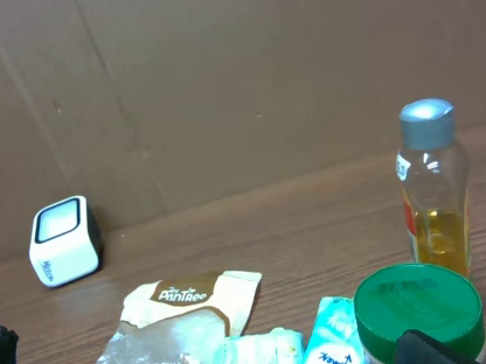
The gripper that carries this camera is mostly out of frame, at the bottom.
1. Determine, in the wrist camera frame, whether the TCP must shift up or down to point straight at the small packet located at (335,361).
Down
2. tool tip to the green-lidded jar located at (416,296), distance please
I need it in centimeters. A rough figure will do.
17 centimetres
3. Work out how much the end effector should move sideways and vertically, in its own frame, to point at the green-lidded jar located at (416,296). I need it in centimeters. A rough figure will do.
11 centimetres to the right / 6 centimetres down
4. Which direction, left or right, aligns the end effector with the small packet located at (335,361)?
Right
